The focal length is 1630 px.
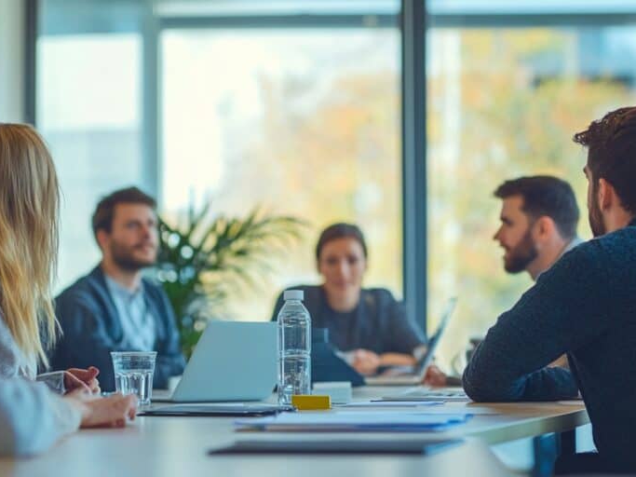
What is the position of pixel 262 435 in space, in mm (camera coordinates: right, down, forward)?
(-92, 324, 2677)

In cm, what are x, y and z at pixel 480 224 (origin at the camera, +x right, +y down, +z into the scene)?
(84, -7, 838)

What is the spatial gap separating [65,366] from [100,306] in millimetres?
458

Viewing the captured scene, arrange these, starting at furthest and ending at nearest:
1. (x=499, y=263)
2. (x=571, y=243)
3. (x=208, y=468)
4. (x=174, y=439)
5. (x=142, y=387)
(x=499, y=263) > (x=571, y=243) > (x=142, y=387) > (x=174, y=439) > (x=208, y=468)

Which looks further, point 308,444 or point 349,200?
point 349,200

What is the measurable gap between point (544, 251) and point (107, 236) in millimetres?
2611

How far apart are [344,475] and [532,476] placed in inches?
82.4

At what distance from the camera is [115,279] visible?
24.0ft

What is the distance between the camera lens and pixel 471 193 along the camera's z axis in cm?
838

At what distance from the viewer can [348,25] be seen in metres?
8.60

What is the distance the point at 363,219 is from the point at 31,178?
5.20 m

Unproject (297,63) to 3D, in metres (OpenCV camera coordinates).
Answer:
(-0.11, -0.93, 8.70)

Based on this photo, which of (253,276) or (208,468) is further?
(253,276)

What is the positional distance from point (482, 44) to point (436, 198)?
0.84 meters

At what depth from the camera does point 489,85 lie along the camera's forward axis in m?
8.44

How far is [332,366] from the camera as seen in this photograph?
16.5ft

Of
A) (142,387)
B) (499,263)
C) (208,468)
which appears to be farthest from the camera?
(499,263)

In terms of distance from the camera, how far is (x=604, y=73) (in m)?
8.37

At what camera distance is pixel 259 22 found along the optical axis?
8765mm

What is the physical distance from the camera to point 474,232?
840 cm

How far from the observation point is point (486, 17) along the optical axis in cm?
847

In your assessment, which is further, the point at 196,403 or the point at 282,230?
the point at 282,230

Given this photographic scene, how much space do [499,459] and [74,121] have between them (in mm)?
7014
